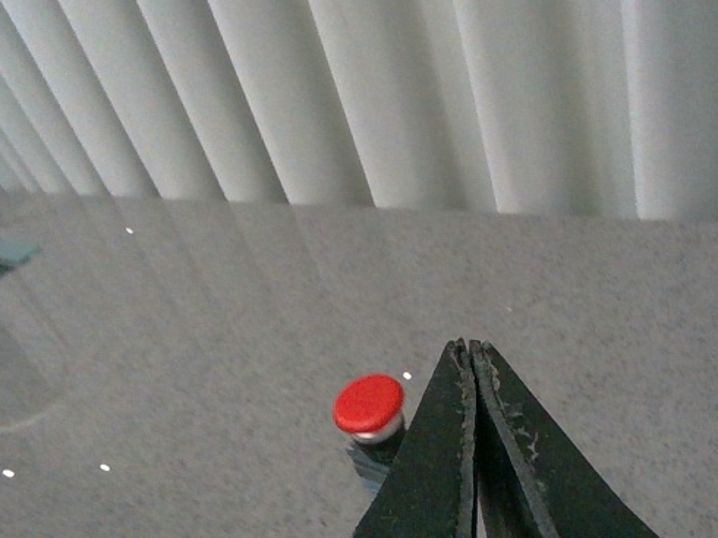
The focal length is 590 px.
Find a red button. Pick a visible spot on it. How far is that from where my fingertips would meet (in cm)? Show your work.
Where the fingertips would meet: at (446, 359), depth ≈ 10.0 cm
Red button: at (365, 405), depth ≈ 29.7 cm
Forward = object depth − fingertip depth = 29.7 − 10.0 = 19.7 cm
Right of the fingertips ≈ -2.6 cm
Down from the fingertips ≈ 6.8 cm
Straight-line distance = √(forward² + right² + down²) = √(19.7² + (-2.6)² + 6.8²) = 21.0 cm
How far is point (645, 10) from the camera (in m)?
0.44
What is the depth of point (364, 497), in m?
0.35
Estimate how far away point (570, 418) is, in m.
0.36
